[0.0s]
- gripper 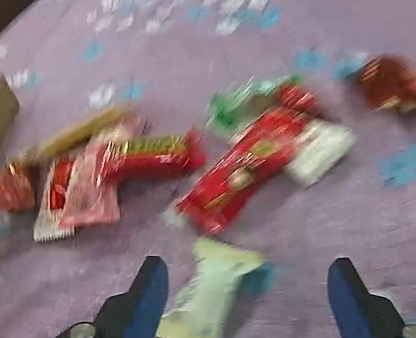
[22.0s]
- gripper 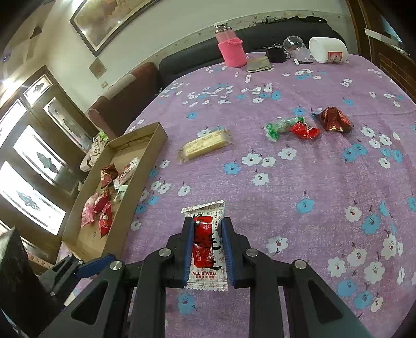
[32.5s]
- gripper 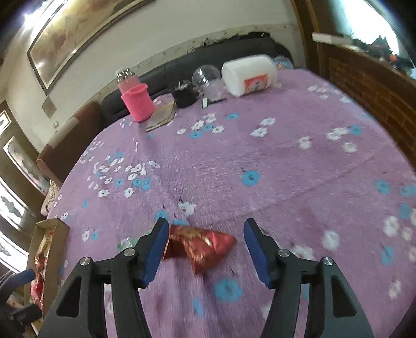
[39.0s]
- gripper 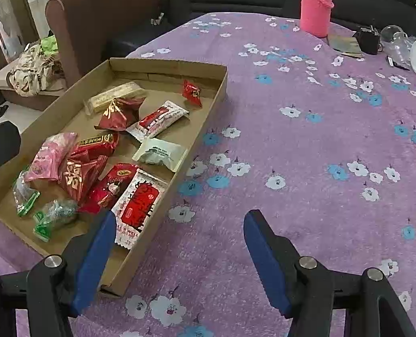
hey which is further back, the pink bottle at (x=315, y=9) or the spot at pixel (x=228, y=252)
pink bottle at (x=315, y=9)

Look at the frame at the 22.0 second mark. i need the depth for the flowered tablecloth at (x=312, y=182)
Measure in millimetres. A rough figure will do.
151

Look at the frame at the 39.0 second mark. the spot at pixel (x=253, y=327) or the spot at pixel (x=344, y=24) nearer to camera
spot at pixel (x=253, y=327)

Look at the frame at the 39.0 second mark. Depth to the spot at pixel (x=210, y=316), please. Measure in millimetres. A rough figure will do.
153

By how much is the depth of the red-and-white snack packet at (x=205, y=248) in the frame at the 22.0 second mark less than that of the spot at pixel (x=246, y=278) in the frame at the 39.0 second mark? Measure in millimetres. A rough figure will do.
65

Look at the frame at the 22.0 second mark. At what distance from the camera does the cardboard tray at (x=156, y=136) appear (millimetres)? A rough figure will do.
307

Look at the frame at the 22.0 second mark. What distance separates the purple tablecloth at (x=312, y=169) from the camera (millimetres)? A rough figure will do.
160

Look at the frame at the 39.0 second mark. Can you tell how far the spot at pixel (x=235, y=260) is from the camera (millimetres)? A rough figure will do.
183

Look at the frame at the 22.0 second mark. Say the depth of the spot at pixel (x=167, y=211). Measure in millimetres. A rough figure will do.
213

